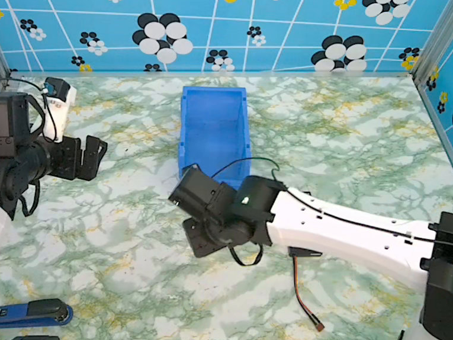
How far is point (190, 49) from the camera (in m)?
1.217
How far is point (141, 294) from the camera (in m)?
0.853
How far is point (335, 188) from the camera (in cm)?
99.5
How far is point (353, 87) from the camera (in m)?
1.193
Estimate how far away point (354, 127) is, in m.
1.108
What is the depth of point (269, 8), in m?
1.101
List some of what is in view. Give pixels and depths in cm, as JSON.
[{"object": "red black wire", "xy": [314, 320], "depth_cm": 81.6}]
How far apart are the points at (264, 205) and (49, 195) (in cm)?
60.8
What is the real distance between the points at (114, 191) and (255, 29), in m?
0.557
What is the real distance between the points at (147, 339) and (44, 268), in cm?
25.3
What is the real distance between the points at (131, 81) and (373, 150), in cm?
65.2
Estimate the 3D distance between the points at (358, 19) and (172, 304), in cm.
82.0
